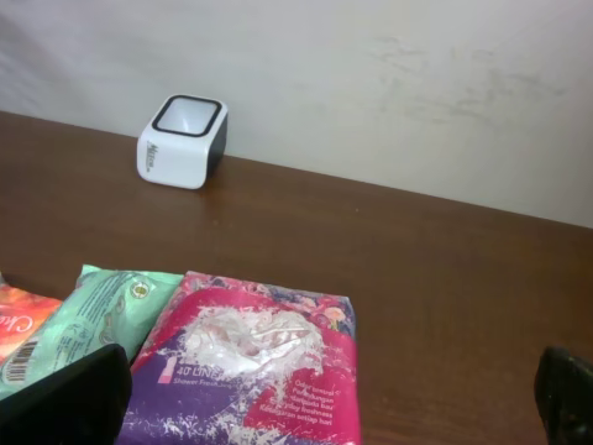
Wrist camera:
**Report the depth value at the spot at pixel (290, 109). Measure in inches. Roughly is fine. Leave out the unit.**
23

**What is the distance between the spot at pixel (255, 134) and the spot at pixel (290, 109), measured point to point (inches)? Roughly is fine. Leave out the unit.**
3

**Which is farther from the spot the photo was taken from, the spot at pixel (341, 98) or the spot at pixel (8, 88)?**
spot at pixel (8, 88)

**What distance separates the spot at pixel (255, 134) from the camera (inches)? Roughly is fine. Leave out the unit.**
24

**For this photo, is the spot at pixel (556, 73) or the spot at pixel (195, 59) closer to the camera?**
spot at pixel (556, 73)

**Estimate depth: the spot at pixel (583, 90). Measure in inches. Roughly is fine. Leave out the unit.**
20

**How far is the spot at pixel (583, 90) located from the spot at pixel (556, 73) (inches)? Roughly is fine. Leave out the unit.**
2

